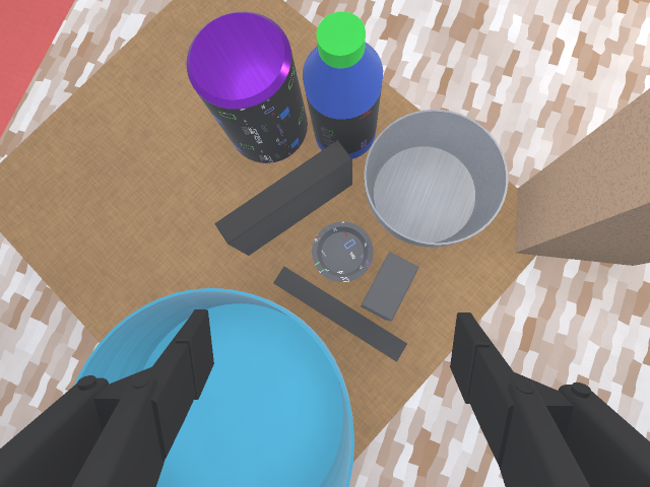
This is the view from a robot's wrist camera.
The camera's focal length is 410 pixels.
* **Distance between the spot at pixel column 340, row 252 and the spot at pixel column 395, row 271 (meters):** 0.075 m
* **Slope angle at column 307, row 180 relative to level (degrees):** 0 degrees
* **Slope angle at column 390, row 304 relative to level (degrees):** 0 degrees
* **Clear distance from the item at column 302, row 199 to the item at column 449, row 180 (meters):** 0.010 m
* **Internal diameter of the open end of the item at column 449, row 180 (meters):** 0.106 m
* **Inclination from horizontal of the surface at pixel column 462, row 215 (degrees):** 1 degree
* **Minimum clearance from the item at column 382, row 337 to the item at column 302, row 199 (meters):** 0.030 m
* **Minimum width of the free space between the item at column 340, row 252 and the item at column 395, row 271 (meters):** 0.009 m
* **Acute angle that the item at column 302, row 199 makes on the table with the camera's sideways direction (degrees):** 35 degrees
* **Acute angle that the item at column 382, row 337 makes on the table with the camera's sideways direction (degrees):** 32 degrees
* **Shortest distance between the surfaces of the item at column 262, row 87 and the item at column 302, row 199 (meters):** 0.036 m
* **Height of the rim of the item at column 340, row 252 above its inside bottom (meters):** 0.006 m
